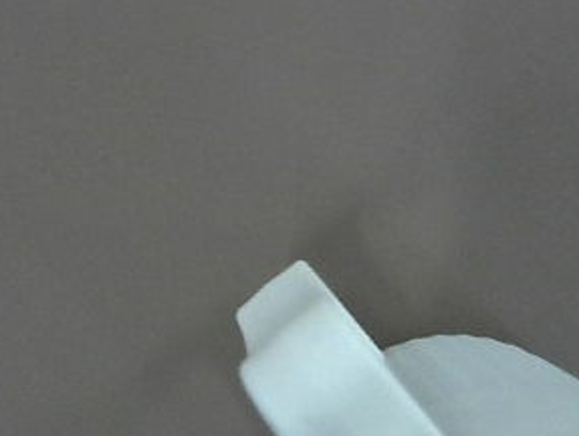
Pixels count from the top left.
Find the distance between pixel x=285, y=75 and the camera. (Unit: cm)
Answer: 21
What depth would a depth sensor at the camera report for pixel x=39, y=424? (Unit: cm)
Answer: 21
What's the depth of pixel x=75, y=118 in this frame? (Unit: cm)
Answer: 20
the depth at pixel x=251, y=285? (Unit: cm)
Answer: 21
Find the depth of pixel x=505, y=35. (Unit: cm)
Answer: 22
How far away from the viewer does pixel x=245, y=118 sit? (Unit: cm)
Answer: 21
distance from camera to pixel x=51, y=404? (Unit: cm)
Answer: 21
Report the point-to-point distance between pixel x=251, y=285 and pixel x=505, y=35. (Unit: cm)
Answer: 8
